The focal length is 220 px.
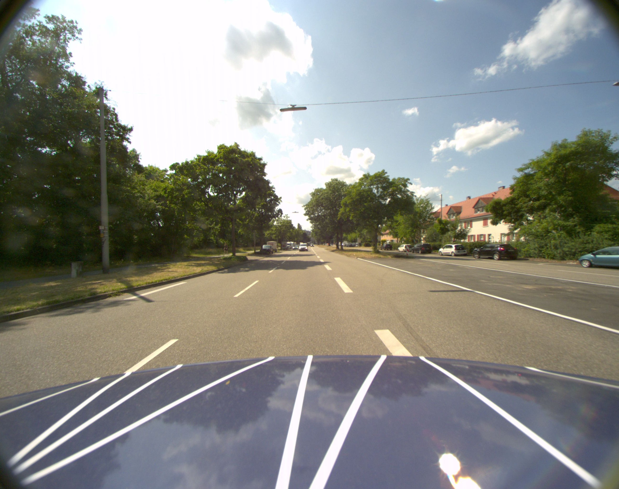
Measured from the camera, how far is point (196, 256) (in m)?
28.2

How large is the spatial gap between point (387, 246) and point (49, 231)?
167 ft

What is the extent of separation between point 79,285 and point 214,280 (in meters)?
5.01

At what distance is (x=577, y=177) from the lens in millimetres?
17947

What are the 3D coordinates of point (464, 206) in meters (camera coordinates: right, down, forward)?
(34.79, -9.09, 49.31)

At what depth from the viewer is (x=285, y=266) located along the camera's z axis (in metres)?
16.6

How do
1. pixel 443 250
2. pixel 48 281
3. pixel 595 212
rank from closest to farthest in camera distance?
pixel 48 281, pixel 595 212, pixel 443 250

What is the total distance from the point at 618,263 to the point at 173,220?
3315cm

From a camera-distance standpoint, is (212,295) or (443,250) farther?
(443,250)

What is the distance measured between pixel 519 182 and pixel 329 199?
21617 mm

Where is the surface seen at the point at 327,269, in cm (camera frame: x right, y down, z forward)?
(107, 140, 1361)

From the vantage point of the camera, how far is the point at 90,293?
7.42 metres

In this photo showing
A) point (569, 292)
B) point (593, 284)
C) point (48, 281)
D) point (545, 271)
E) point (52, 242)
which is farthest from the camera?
point (52, 242)

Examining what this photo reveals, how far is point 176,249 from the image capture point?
26509mm

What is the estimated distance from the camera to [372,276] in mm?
10369

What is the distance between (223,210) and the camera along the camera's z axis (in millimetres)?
23680

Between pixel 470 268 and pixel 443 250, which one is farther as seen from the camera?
pixel 443 250

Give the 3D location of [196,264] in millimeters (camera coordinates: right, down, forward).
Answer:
(-9300, 1424, 17670)

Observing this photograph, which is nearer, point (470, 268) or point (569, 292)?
point (569, 292)

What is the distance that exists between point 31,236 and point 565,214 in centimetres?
3922

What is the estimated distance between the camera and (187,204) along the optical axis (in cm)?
2016

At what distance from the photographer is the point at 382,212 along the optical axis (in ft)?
77.4

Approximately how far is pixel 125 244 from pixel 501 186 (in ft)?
190
